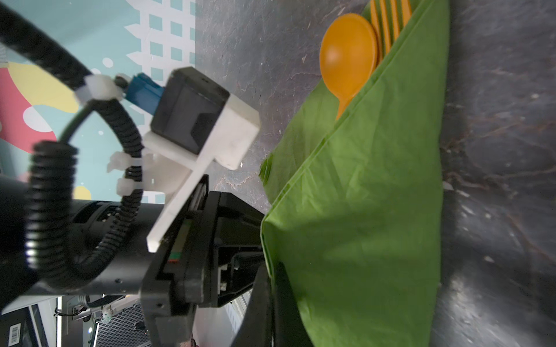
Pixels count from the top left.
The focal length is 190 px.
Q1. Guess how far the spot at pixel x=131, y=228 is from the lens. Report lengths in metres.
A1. 0.121

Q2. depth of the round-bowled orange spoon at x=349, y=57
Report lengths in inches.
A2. 4.8

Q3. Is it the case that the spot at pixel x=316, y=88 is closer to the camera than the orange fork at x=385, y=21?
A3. No

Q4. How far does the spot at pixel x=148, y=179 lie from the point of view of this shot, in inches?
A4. 4.5

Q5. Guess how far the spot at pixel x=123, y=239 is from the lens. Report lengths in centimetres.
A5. 11.4

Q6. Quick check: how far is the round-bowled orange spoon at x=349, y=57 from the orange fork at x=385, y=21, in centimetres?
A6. 2.4

